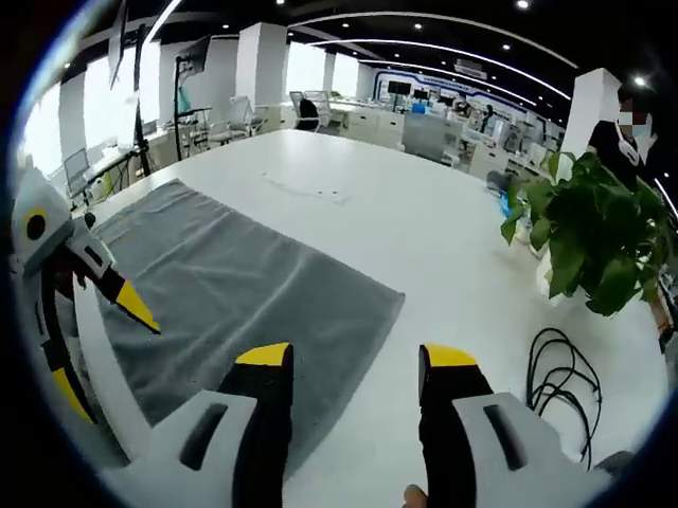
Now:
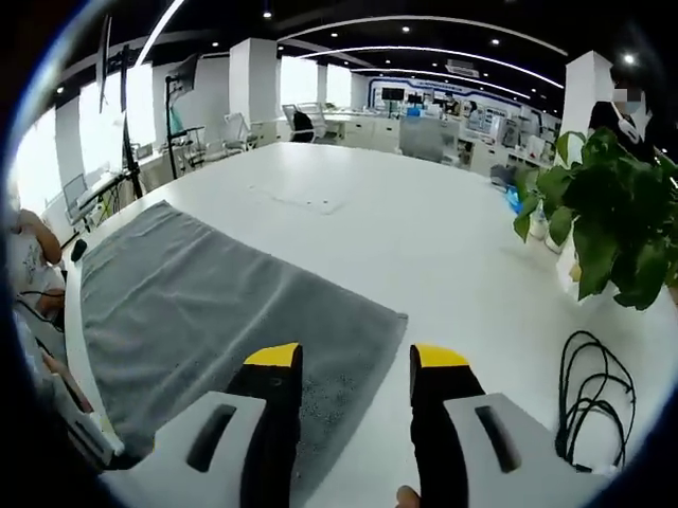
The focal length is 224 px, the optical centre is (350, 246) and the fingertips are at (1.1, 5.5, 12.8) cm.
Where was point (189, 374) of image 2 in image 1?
[214, 340]
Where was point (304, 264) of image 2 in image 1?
[319, 247]
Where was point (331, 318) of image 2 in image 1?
[342, 293]
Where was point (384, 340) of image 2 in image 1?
[385, 313]
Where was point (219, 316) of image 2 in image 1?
[243, 290]
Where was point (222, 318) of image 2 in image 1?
[246, 291]
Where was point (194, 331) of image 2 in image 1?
[218, 302]
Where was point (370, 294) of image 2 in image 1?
[374, 276]
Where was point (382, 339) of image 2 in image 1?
[384, 312]
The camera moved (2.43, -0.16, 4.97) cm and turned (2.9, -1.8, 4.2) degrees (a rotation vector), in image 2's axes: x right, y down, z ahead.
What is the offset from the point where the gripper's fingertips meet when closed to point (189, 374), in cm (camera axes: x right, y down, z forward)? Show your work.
Same point in image 1: (214, 340)
Lens distortion: too large to triangulate
Depth ≈ 15.3 cm
Right of the camera ≈ -16.3 cm
Down from the camera ≈ 12.9 cm
Offset = (right, down, depth) - fingertips = (-16.3, 12.9, 15.3) - (1.1, 5.5, 12.8) = (-17.4, 7.4, 2.5) cm
Would closing now pinch that exact spot? no
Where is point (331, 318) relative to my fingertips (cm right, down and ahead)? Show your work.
Same point in image 1: (342, 293)
Lens distortion: small
Without the rotation = (342, 293) rotated by (-2.9, 1.8, -4.2) degrees = (353, 305)
Shift in x = 353 - 331 = 22 px
Pixels from centre = 353 - 350 = 3 px
Depth = (focal length × move right - pixels from centre × move ahead) / shift = (224 × 2.43 - 3 × 4.97) / 22 = (544.32 - 14.91) / 22 = 529.41 / 22 = 24.1 cm
Right of the camera ≈ -2.2 cm
Down from the camera ≈ 8.0 cm
Offset = (right, down, depth) - fingertips = (-2.2, 8.0, 24.1) - (1.1, 5.5, 12.8) = (-3.3, 2.5, 11.3) cm
Would closing now pinch that exact spot? no
